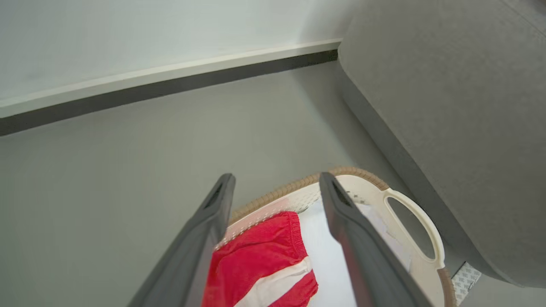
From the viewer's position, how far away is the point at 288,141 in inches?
18.36

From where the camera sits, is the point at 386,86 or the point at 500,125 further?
the point at 386,86

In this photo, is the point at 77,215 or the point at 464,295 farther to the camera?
the point at 464,295

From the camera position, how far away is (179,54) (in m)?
0.40

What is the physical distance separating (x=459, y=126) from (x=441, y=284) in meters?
0.21

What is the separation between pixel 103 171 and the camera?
35.8cm

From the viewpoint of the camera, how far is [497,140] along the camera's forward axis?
255 millimetres

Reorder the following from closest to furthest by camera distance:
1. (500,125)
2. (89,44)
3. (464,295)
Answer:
1. (500,125)
2. (89,44)
3. (464,295)

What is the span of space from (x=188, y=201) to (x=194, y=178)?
4.5cm

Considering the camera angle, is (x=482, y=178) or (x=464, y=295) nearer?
(x=482, y=178)

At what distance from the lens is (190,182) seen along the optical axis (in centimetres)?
38.2

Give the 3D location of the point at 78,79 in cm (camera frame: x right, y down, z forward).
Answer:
(-33.5, -14.5, 34.2)

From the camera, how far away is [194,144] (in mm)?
416

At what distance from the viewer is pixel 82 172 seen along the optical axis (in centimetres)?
34.9

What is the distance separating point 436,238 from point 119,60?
0.55m

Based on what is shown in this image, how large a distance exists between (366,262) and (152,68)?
1.538 feet

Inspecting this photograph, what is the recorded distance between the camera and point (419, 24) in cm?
29.2

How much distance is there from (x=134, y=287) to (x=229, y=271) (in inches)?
6.55

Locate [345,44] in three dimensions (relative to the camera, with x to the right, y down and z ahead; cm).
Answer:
(14.9, -24.5, 41.8)

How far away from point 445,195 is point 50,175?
0.67 meters

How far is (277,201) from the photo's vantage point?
25.9 cm

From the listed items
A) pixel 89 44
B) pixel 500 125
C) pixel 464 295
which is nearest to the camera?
pixel 500 125

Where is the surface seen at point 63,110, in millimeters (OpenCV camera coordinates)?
(-388, -98, 366)
